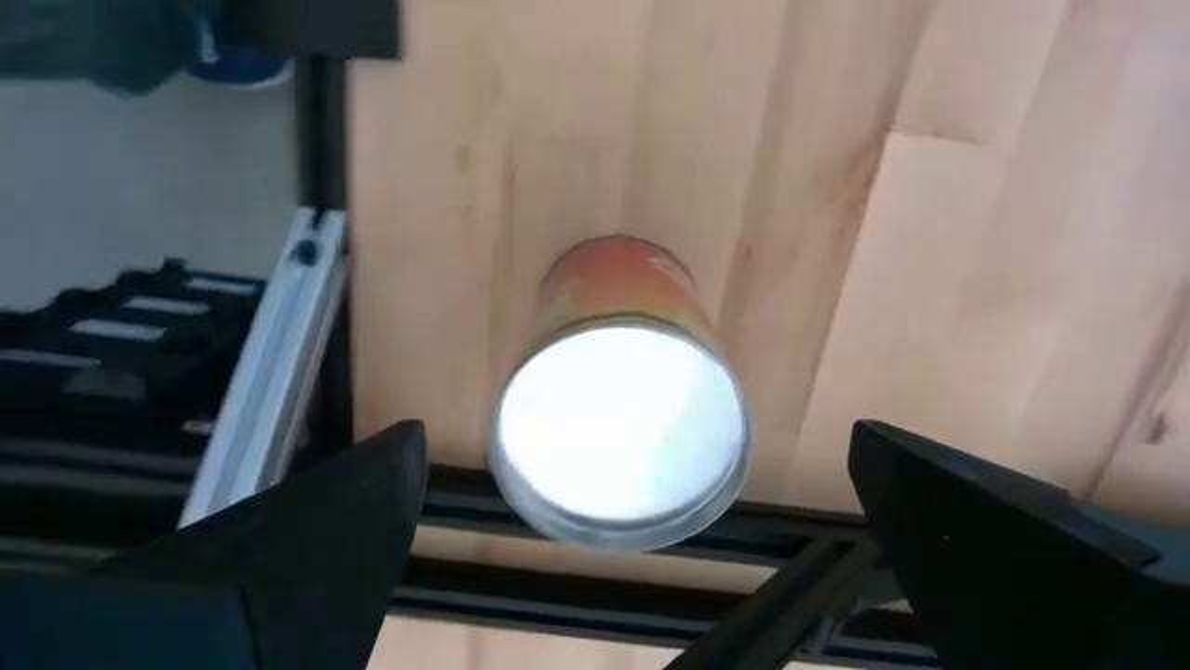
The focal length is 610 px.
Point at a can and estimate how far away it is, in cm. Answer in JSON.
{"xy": [621, 430], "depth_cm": 14.8}
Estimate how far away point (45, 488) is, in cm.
25.2
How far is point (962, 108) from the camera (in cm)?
21.0
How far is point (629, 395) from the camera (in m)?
0.145
